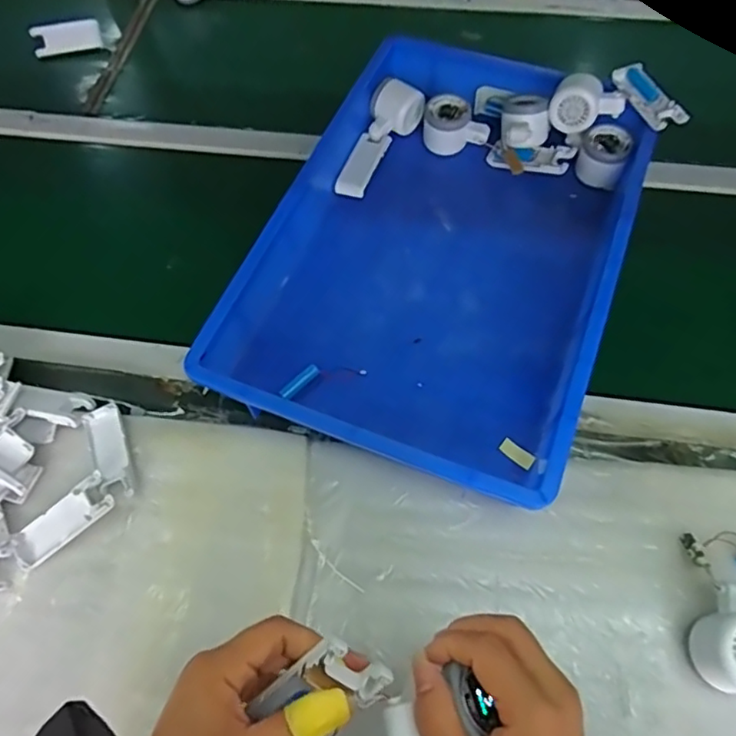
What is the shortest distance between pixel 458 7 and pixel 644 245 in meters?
0.474

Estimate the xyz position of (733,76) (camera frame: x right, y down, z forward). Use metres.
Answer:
(0.507, -0.405, 0.816)

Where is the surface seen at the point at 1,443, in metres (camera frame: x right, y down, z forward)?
(-0.363, 0.075, 0.582)

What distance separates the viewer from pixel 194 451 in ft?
1.936

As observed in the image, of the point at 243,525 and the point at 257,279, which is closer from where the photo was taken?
the point at 243,525

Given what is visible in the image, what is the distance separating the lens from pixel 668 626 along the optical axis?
50.1cm

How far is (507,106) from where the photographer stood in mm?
743

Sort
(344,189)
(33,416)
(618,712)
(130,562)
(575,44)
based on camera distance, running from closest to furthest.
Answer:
(618,712)
(130,562)
(33,416)
(344,189)
(575,44)

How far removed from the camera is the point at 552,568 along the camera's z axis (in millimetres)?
530

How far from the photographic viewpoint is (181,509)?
0.560 m

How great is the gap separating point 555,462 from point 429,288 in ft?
0.855

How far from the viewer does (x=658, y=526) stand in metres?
0.536

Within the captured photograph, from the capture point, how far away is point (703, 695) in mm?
481

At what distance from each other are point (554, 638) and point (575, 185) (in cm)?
51.8

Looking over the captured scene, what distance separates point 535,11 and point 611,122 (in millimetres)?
332

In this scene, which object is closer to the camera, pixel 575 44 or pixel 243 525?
pixel 243 525

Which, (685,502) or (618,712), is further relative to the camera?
(685,502)

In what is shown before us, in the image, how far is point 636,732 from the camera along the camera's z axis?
47.1cm

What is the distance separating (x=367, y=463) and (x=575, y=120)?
0.489 metres

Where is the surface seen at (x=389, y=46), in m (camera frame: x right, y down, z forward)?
(0.028, -0.420, 0.768)

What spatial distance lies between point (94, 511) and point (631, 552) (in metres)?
0.497

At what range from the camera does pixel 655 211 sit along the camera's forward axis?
798 millimetres

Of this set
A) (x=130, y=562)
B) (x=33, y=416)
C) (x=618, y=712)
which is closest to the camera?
(x=618, y=712)
